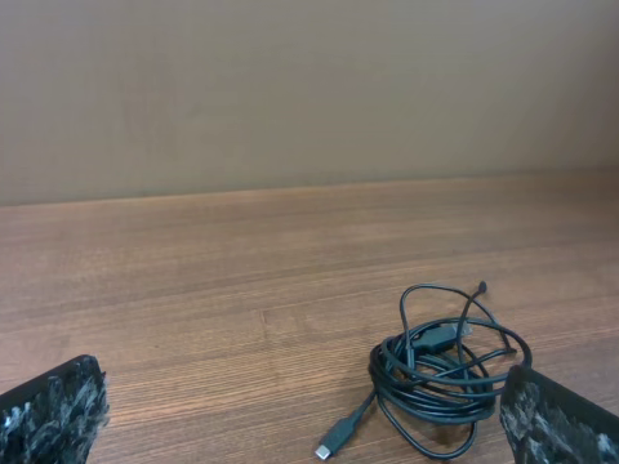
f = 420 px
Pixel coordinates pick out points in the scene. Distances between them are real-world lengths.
1. Please give distance of point (618, 22) from point (197, 248).
0.753 metres
2. Please give distance of point (510, 107) from point (18, 141).
0.731 metres
3. Please give distance of point (17, 183) from point (128, 41).
0.239 metres
4. If you measured from the camera, would point (17, 183) or point (510, 107) be closer?
point (17, 183)
5. How far does the camera sit from point (128, 41)?
0.503 metres
6. From the camera's viewpoint, is point (618, 22) closer in than point (197, 248)? Return a boolean.
false
